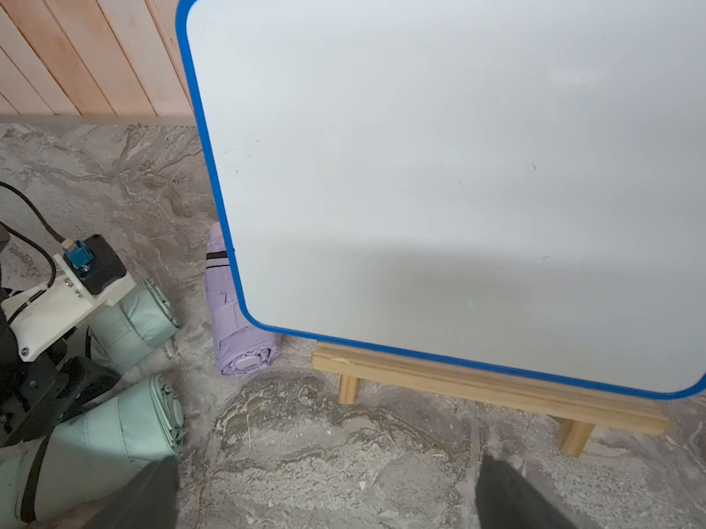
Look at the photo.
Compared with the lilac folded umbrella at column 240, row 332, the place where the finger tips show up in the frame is lower.
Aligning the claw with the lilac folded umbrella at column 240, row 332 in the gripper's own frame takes 8 cm to the left and 12 cm down.
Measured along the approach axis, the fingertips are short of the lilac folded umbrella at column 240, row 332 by 22 cm.
